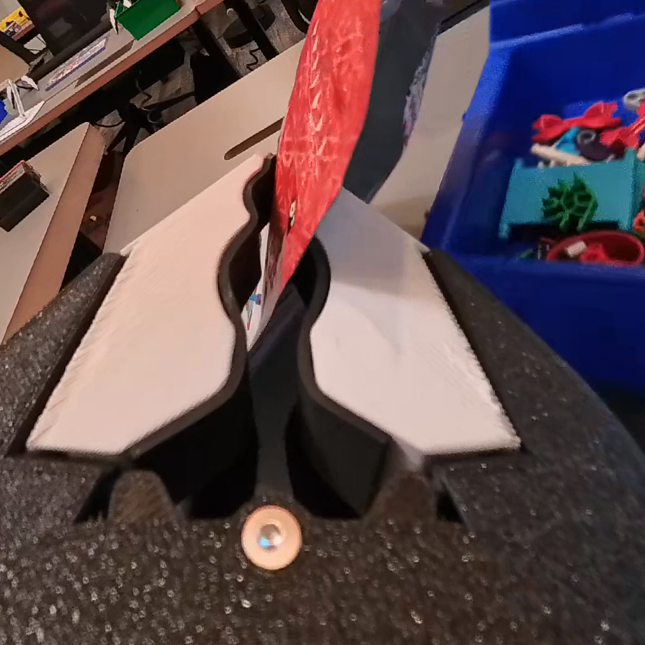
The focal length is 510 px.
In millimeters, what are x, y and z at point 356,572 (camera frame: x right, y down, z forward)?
(3, 23, 56)

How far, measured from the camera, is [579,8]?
26.3cm

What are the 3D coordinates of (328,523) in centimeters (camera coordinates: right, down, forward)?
(0.0, 1.9, 5.9)

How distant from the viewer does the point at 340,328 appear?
0.082 meters

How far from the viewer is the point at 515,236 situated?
0.270 m

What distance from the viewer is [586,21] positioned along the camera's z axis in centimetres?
26.7

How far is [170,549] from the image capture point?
5.5 centimetres

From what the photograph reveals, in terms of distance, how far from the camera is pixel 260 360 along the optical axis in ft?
1.036

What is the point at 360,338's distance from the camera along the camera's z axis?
0.265 feet

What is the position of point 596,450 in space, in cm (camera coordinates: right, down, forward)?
(3.3, 1.4, 7.1)

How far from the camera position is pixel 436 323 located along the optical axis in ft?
0.276

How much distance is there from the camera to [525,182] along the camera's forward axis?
0.277 m
